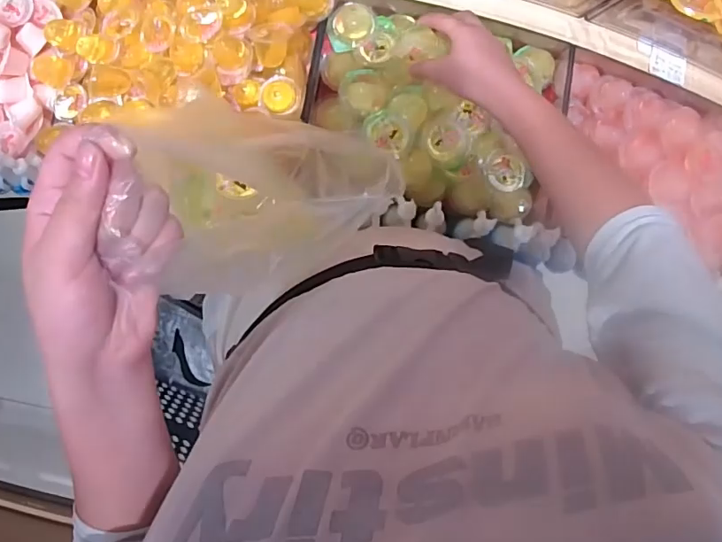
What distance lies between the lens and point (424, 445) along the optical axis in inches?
9.98

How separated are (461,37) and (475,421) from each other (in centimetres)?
41.3

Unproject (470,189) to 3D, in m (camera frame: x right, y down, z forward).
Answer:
(0.133, -0.100, 0.651)

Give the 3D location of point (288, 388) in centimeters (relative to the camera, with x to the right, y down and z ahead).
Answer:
(-4.0, 6.5, 29.4)

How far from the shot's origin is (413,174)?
596 mm

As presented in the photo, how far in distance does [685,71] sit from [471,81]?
35.7 cm

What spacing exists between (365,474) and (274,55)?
1.527 ft

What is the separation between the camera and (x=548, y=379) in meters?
0.285

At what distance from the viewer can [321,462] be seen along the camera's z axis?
0.243 meters

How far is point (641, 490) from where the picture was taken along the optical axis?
0.655ft

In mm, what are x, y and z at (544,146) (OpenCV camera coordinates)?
(159, -113, 453)

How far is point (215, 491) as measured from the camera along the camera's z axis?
23.7cm

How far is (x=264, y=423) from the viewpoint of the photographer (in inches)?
10.67

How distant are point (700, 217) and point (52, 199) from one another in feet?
2.131

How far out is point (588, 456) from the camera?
220 millimetres

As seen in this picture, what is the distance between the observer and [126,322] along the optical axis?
26.9 cm
